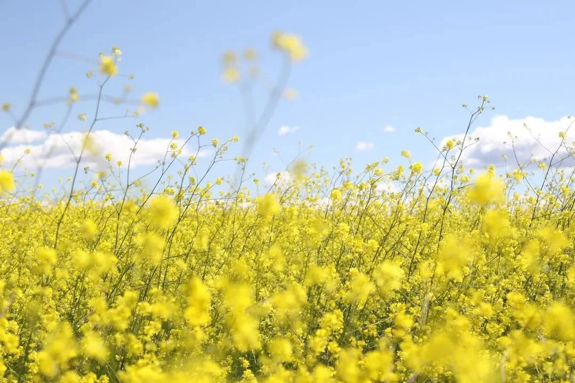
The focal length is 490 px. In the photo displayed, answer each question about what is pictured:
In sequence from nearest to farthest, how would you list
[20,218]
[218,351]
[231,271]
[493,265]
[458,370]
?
[458,370], [218,351], [231,271], [493,265], [20,218]

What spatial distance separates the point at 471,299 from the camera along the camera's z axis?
395 centimetres

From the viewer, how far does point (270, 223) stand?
18.8ft

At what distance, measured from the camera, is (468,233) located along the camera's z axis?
4831 millimetres

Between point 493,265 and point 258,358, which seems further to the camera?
point 493,265

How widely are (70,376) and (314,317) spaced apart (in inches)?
86.3

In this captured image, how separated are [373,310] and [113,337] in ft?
7.69

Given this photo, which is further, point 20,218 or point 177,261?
point 20,218

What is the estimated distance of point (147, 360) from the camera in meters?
2.52

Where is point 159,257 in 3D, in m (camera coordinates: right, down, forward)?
(-0.95, 0.49, 3.66)

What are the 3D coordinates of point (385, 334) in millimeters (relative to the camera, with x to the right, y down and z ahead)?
(751, 1099, 3790)

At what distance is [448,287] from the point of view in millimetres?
4581

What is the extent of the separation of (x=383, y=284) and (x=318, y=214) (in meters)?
3.54

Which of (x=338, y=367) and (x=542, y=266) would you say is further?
(x=542, y=266)

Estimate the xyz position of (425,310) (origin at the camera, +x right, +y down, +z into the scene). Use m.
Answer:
(0.93, 0.80, 3.32)

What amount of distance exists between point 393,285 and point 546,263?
2.41m

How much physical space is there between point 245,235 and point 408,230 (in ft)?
6.20

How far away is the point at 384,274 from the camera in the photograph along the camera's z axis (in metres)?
3.59

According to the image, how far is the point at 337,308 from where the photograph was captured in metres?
4.06

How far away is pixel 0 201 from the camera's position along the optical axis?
7436 mm

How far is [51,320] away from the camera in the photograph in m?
3.59

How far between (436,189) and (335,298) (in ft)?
10.9

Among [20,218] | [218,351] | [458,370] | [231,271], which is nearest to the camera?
[458,370]
